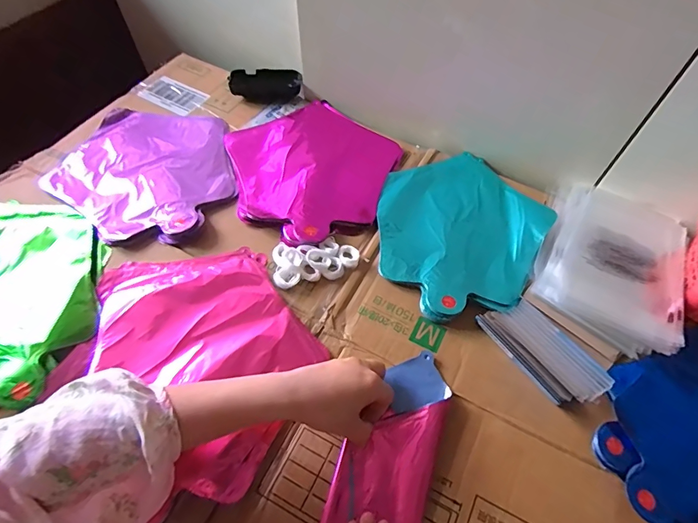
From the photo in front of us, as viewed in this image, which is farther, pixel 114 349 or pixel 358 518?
pixel 114 349

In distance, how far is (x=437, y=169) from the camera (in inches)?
23.88

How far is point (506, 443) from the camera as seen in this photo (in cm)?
40.7

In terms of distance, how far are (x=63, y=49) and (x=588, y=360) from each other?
946 mm

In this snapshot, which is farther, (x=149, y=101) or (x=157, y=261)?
(x=149, y=101)

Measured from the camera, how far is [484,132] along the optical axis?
2.070 feet

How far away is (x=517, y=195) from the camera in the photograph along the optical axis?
57.1cm

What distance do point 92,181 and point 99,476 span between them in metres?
0.42

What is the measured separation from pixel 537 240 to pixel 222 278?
0.39 m

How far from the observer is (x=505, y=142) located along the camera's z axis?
2.052 feet

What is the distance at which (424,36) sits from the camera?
0.58m

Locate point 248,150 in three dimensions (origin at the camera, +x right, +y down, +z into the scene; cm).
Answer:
(-14.3, -15.9, 60.2)

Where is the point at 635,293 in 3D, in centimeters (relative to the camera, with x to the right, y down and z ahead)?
(32.6, 3.6, 47.0)

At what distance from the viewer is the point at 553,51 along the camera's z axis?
21.59 inches

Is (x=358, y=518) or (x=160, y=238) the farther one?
(x=160, y=238)

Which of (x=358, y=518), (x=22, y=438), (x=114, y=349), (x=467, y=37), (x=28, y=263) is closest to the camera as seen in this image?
(x=22, y=438)

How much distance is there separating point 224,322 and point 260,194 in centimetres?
18.7

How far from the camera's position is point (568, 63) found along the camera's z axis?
54.8cm

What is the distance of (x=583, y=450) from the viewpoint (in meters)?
0.40

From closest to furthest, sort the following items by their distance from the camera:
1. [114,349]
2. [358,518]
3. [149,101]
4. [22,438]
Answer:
[22,438] → [358,518] → [114,349] → [149,101]

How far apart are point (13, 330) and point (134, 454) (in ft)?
1.01

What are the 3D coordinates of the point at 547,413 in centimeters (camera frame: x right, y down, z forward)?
(20.2, 15.5, 42.1)

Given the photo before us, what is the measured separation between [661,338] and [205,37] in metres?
1.41
